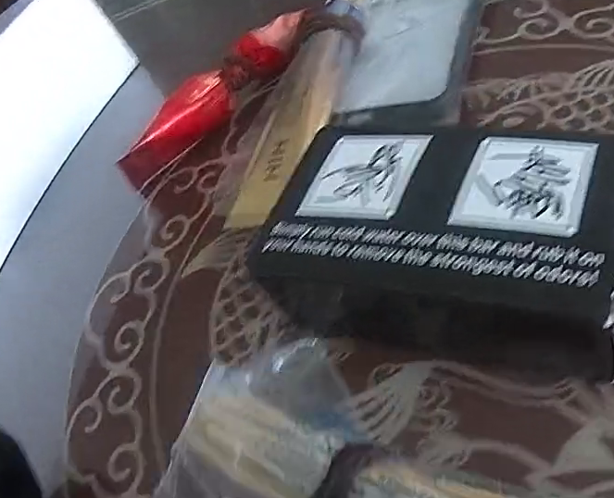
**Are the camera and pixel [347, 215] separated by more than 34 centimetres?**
No.

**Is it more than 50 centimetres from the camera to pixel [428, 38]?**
No.

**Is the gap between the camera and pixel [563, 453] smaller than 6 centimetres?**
No.

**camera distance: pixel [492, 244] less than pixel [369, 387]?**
Yes.

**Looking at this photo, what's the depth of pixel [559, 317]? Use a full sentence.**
Pixel [559, 317] sits 11.0 centimetres from the camera.

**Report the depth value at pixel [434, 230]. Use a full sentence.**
The z-distance from the camera to pixel [434, 230] is 13.8 centimetres.

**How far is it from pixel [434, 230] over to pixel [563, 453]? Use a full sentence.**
As the crow flies, pixel [434, 230] to pixel [563, 453] is 6.4 centimetres.

